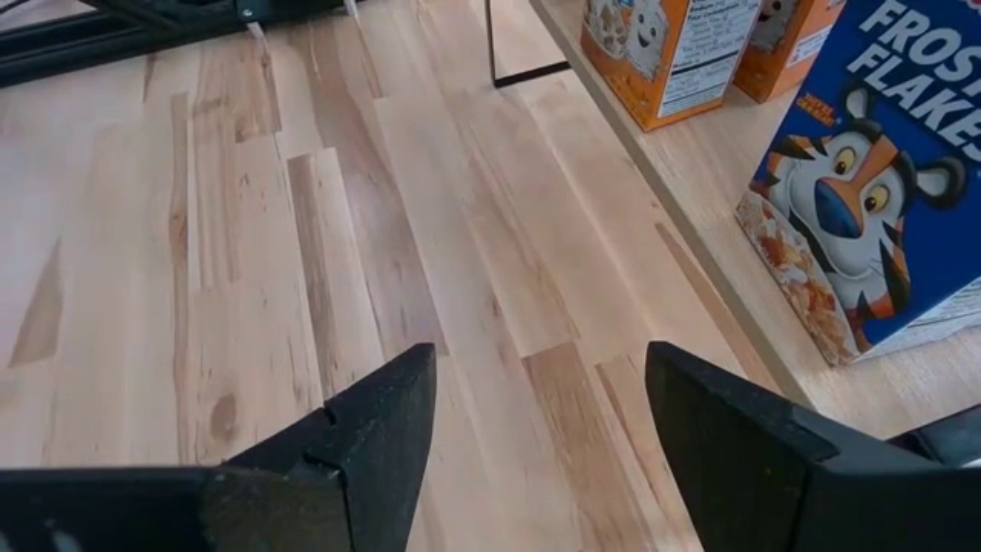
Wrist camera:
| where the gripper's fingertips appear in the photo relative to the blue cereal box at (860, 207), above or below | below |
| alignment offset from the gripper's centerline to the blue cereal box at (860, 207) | 9.3 cm right, then 2.4 cm up |
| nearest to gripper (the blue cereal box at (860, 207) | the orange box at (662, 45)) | the blue cereal box |
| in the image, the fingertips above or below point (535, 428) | above |
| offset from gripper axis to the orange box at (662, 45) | 5.5 cm right, then 7.3 cm up |
